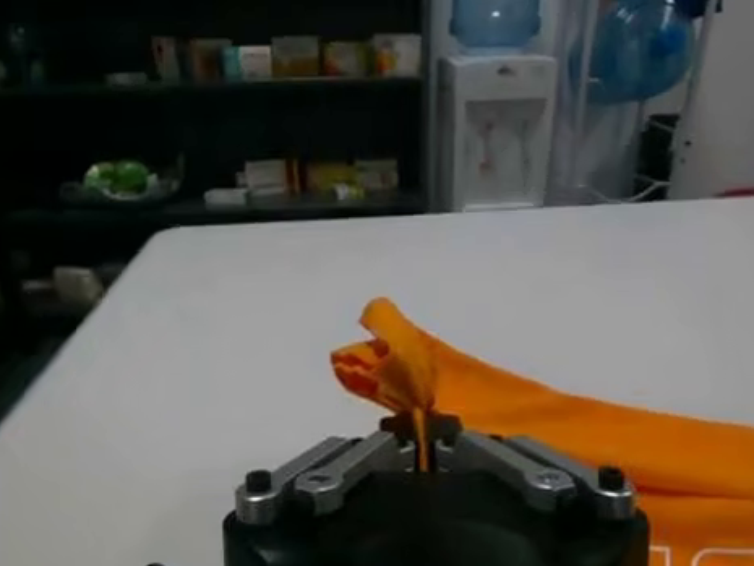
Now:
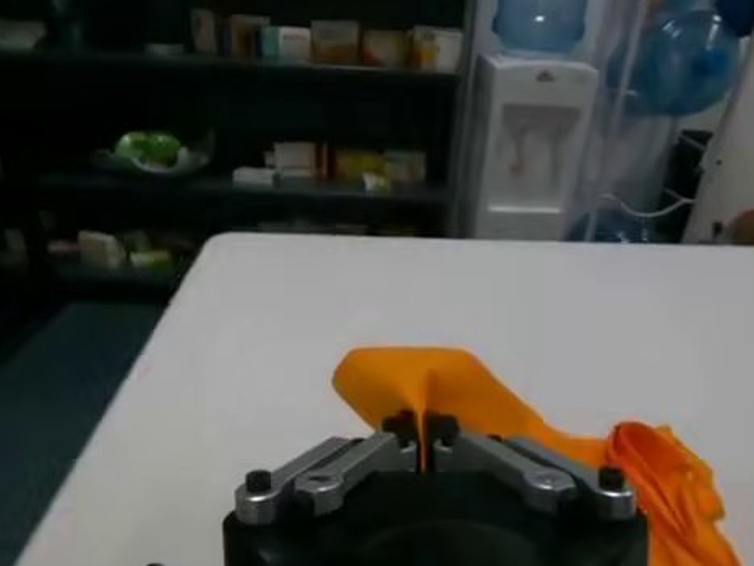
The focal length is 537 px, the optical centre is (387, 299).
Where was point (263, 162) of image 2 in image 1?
[235, 183]
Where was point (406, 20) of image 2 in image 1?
[366, 29]
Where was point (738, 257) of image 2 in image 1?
[704, 208]
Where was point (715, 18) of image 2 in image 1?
[668, 0]
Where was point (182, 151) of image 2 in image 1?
[151, 178]
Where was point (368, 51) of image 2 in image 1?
[330, 62]
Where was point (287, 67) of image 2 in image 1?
[249, 83]
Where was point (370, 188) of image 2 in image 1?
[343, 199]
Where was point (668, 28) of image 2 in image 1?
[622, 13]
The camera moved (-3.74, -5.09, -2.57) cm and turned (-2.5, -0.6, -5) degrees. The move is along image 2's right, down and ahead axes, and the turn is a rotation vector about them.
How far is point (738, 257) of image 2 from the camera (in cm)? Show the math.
Match in image 1: (704, 208)
Lens distortion: small
Without the rotation = (704, 208) rotated by (2.5, 0.6, 5) degrees = (722, 212)
Parallax in y = 212 - 257 = -45 px
Pixels from centre = 212 - 299 = -87 px
Depth = (focal length * move down - pixels from centre * move ahead) / parallax = (537 * (-5.09) - (-87) * (-2.57)) / (-45) = (-2733.33 - 223.59) / (-45) = -2956.92 / (-45) = 65.7 cm
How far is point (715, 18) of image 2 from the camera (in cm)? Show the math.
Match in image 1: (668, 0)
Lens distortion: small
Without the rotation = (668, 0) rotated by (2.5, 0.6, 5) degrees = (709, -6)
Parallax in y = -6 - 18 = -24 px
Pixels from centre = -6 - 299 = -305 px
Depth = (focal length * move down - pixels from centre * move ahead) / parallax = (537 * (-5.09) - (-305) * (-2.57)) / (-24) = (-2733.33 - 783.85) / (-24) = -3517.18 / (-24) = 146.5 cm
